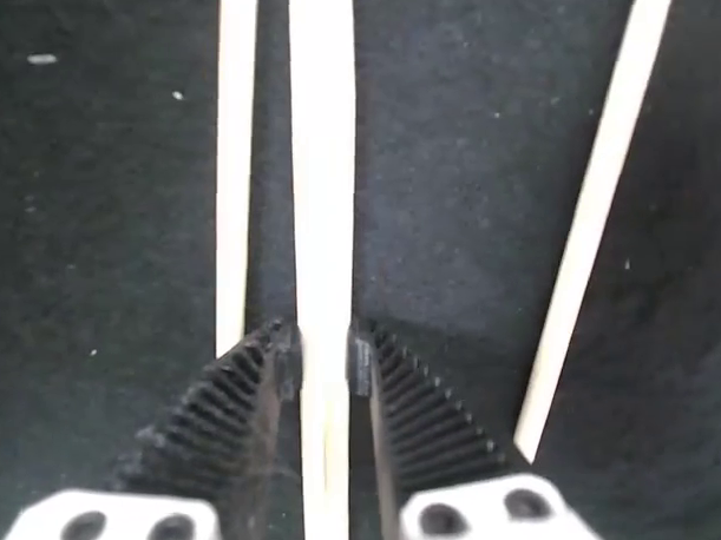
is the camera less than 20 cm away from the spot at [405, 236]
Yes or no?
Yes.
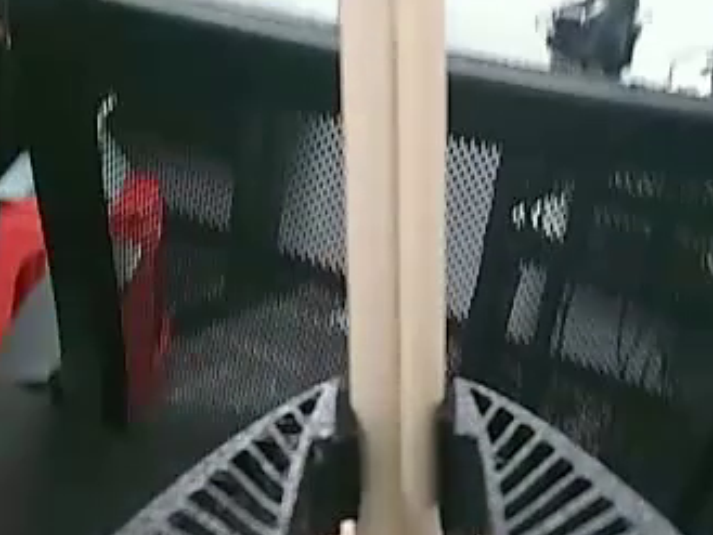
is the camera less than 20 cm away from the spot at [646, 126]
Yes or no?
No.
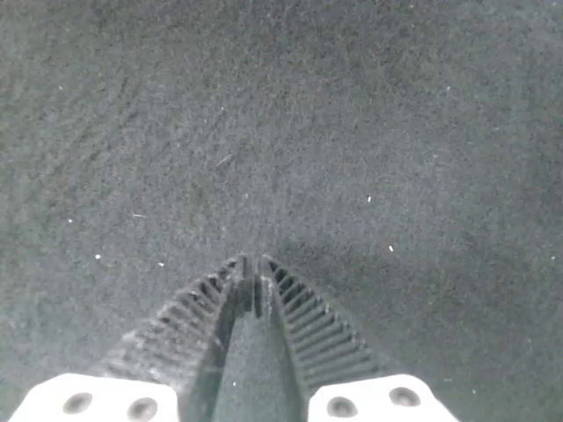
is the camera less than 26 cm away from the spot at [432, 98]
Yes or no?
Yes.
